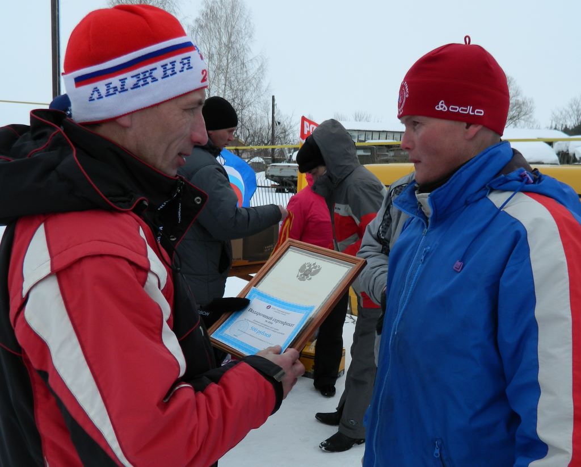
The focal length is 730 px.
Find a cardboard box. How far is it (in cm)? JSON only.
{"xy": [255, 246], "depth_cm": 476.9}
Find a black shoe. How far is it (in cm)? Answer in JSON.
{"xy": [340, 443], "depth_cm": 362.2}
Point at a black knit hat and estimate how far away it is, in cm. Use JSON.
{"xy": [309, 155], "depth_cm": 403.1}
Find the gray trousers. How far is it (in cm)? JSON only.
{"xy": [359, 374], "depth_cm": 361.6}
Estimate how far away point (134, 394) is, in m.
1.920
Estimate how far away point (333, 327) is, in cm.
422.8
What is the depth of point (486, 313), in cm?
214.2
